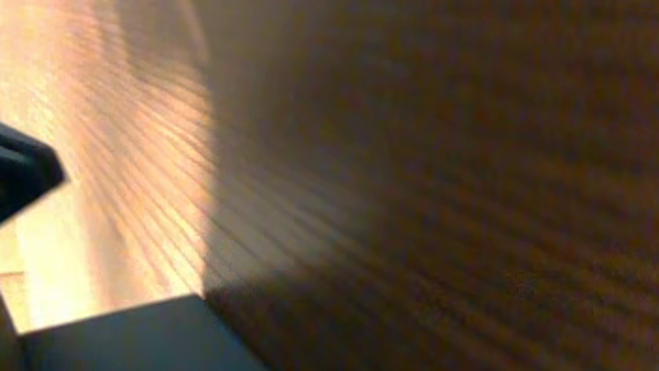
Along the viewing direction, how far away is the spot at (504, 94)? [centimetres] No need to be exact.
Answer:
12 centimeters
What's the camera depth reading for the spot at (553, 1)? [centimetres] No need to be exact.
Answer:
11 centimeters
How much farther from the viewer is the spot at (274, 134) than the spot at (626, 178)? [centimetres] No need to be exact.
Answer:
10 centimeters
